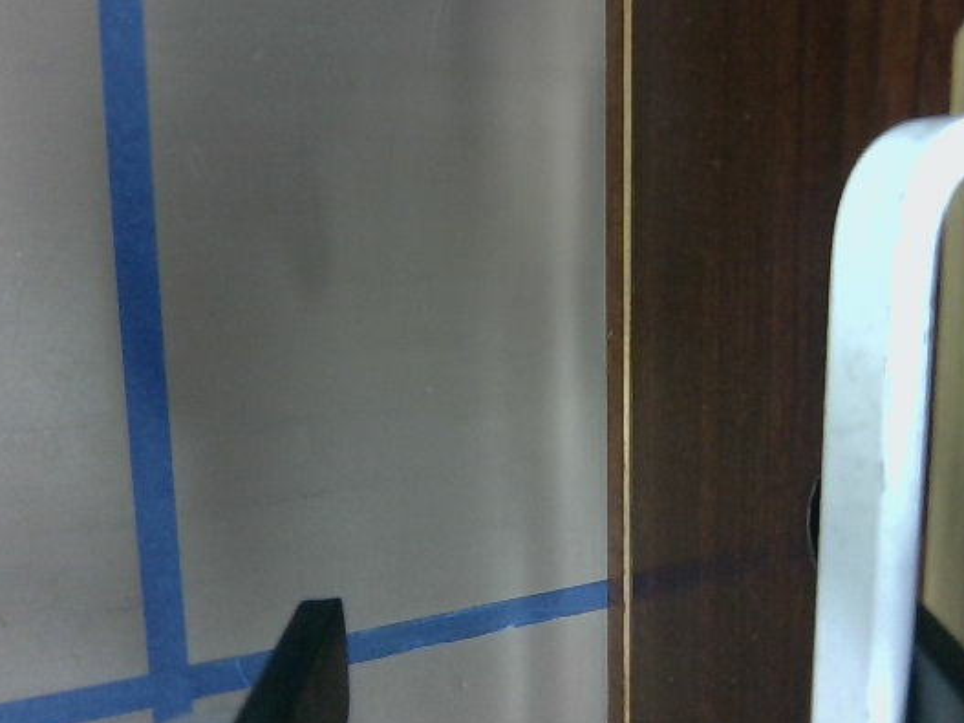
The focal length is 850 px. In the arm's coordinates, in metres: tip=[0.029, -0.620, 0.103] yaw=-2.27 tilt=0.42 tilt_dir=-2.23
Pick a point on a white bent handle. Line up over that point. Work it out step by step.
White bent handle: pixel (906, 176)
Going straight down, the gripper lands at: (430, 469)
Error right in the image ≈ 0.022 m
Error up in the image ≈ 0.078 m
Image right, in the arm's axes = (cos(yaw), sin(yaw)) = (cos(-2.27), sin(-2.27)) = (-0.644, -0.765)
Image up, in the arm's axes = (-sin(yaw), cos(yaw)) = (0.765, -0.644)
Move = error right · image right + error up · image up = 0.022 · (-0.644, -0.765) + 0.078 · (0.765, -0.644) = (0.046, -0.067) m
New position = tip + move = (0.029, -0.620) + (0.046, -0.067) = (0.075, -0.687) m
Length of the move = √(0.046² + (-0.067)²) = 0.081 m
Lined up to begin with (within 0.02 m)? 0.081 ≥ 0.02, so no
